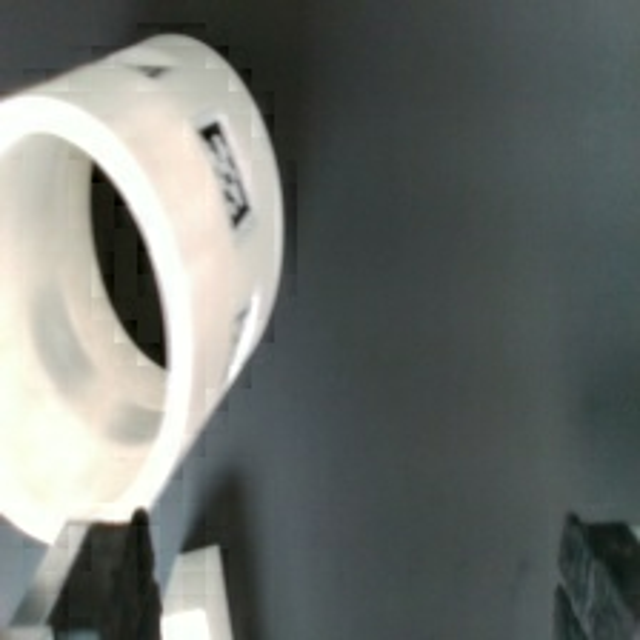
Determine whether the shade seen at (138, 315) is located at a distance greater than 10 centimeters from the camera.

Yep.

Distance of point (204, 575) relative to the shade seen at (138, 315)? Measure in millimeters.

77 millimeters.

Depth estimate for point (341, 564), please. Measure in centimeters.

22.9 centimeters.

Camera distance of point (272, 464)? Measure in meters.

0.221 meters.

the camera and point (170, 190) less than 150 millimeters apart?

Yep.

